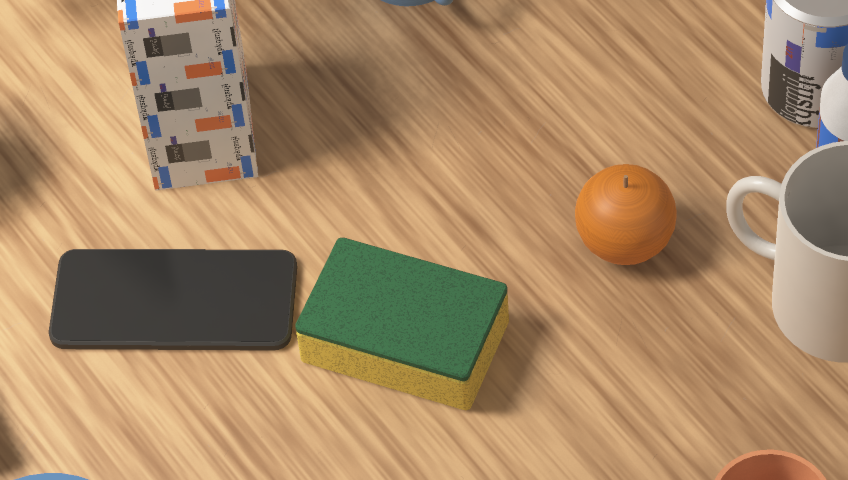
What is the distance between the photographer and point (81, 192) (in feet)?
6.176

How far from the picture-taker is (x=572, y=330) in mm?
1798

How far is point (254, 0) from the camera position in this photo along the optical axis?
197.1 cm

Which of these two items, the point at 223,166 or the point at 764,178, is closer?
the point at 764,178

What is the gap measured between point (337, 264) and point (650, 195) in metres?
0.198

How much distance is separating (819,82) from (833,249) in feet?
0.353

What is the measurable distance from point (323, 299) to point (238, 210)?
12.2cm

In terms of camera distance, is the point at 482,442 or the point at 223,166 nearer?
the point at 482,442

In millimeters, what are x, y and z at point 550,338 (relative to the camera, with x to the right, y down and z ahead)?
(78, 61, 1796)

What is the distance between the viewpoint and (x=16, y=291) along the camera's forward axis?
1839 millimetres

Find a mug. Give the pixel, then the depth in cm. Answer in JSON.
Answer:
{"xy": [798, 262], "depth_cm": 171.6}

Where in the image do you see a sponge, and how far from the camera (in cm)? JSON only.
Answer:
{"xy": [403, 323], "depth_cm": 176.1}

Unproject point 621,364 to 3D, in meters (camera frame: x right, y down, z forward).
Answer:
(0.121, 0.076, 1.781)

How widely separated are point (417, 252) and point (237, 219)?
12.0cm

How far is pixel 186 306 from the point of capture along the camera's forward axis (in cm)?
181.5

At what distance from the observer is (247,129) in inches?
72.44

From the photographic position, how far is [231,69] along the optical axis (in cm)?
179.1

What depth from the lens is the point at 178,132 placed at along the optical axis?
183.4 centimetres
